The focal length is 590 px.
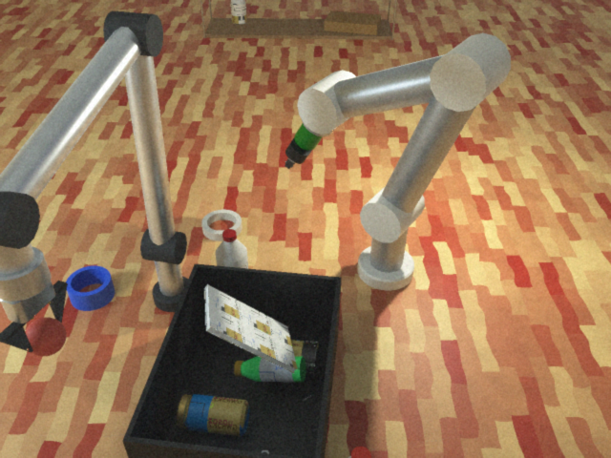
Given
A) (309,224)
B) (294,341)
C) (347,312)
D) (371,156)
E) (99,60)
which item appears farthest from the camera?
(371,156)

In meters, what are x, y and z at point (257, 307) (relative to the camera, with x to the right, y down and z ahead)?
(-0.102, 0.167, 1.244)

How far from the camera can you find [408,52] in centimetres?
247.4

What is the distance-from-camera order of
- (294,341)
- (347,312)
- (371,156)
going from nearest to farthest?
(294,341) → (347,312) → (371,156)

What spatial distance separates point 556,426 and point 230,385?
0.63 metres

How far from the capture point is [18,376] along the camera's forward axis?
1.19m

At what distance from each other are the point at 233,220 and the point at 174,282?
1.075ft

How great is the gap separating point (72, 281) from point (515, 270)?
104.6cm

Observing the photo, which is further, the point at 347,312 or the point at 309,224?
the point at 309,224

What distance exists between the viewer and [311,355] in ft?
3.73

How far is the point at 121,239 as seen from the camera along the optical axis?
59.73 inches

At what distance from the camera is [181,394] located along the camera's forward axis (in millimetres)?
1150

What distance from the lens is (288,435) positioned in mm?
1083

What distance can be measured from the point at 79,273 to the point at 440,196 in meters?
0.98

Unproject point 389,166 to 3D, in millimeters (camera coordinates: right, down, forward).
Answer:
(254, -190, 1791)

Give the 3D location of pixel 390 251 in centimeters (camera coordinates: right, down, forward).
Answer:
(19.4, 5.1, 133.4)

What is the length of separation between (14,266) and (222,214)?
0.83 metres

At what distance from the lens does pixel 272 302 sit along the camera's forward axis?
1.23m

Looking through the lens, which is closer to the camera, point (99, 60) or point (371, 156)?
point (99, 60)

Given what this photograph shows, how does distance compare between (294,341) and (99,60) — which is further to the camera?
(294,341)

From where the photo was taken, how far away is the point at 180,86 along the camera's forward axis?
221.2 cm

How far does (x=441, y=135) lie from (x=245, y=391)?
2.033 ft

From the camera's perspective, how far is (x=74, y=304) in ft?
4.34
